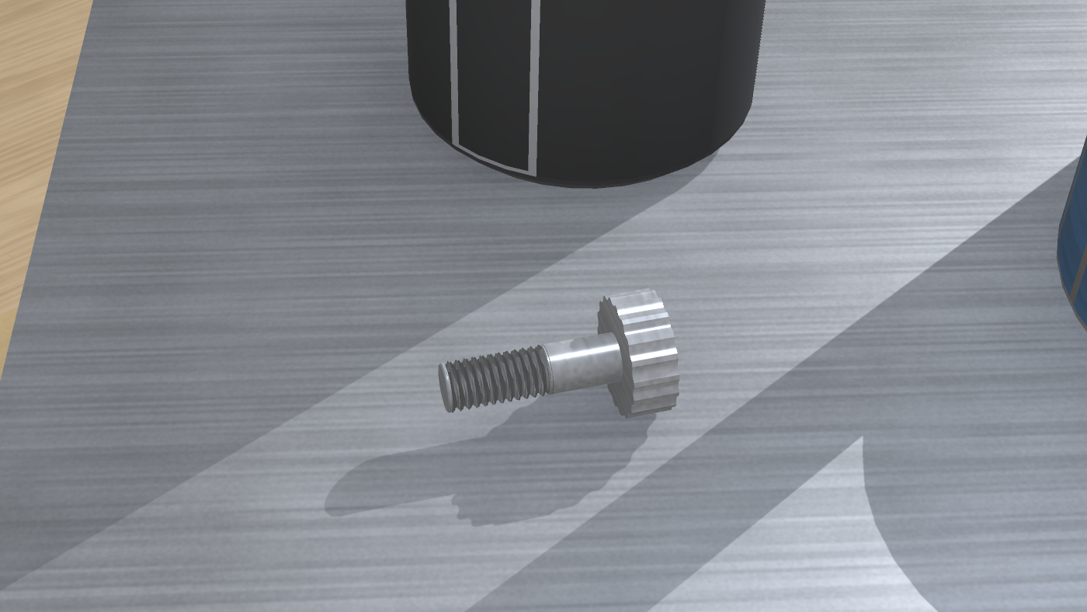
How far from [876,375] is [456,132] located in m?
0.09

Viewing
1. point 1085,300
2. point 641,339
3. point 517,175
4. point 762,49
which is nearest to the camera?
point 641,339

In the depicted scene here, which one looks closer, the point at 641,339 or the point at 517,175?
the point at 641,339

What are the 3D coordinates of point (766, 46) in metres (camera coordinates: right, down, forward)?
(0.045, -0.052, 0.337)

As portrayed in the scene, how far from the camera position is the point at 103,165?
305 millimetres

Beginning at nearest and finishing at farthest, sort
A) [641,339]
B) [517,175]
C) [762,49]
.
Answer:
[641,339], [517,175], [762,49]

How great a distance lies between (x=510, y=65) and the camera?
0.28 metres

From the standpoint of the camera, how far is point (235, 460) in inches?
10.01

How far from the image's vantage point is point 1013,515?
0.820 feet

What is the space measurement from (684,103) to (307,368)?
80mm

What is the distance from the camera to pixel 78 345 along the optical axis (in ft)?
0.89

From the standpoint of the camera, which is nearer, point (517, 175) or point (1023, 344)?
point (1023, 344)

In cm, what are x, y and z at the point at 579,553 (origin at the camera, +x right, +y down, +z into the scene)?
(0.5, 3.6, 24.3)

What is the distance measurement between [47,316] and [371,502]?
0.224 ft

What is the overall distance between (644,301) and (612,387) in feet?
0.06

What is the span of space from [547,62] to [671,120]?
26 mm

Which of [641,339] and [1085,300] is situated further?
[1085,300]

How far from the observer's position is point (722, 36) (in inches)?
11.29

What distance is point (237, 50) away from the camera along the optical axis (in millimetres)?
332

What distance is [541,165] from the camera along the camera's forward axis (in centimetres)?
29.6

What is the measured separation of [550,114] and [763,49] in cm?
6.8

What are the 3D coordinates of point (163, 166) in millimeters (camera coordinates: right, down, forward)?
(-69, -25, 305)

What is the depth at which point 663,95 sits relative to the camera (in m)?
0.29
